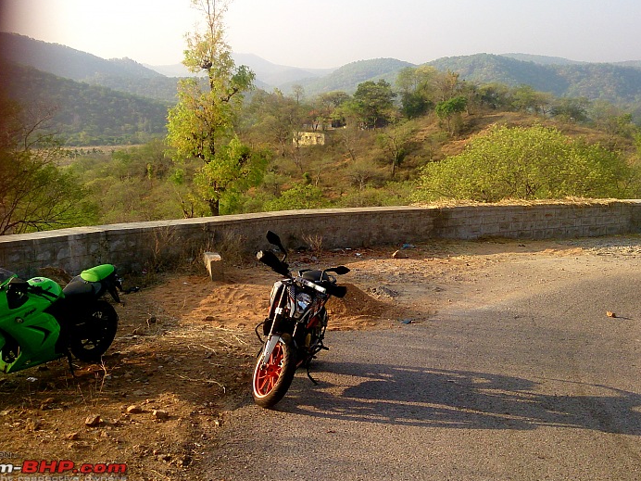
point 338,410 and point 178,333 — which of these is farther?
point 178,333

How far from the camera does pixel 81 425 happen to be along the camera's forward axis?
3524 mm

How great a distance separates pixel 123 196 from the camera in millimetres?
32223

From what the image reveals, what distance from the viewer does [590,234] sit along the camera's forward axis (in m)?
12.1

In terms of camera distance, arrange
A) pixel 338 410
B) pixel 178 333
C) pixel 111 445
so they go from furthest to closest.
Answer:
1. pixel 178 333
2. pixel 338 410
3. pixel 111 445

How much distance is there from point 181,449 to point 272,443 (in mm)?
567

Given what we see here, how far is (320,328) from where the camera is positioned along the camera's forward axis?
438 centimetres

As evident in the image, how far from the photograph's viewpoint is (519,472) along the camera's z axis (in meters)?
3.18

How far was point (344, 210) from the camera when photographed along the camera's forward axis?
9.89m

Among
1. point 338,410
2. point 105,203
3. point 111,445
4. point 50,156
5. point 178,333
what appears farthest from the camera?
point 105,203

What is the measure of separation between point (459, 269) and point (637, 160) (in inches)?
986

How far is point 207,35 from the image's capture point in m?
24.3

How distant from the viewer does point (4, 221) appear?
14.3m

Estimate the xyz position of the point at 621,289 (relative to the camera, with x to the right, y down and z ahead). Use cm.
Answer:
(420, 69, 744)

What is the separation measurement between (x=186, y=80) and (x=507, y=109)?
5990 centimetres

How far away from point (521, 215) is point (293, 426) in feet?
30.1

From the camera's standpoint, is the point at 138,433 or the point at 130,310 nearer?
the point at 138,433

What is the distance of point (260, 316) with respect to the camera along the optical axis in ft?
19.9

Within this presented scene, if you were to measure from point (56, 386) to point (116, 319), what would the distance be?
841 mm

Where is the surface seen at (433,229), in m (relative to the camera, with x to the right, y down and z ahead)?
(2.30, -0.23, 10.81)

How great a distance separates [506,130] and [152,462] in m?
16.0

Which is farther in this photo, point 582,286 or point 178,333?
point 582,286

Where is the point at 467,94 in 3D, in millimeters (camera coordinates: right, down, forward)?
(19865, -19804, 72243)
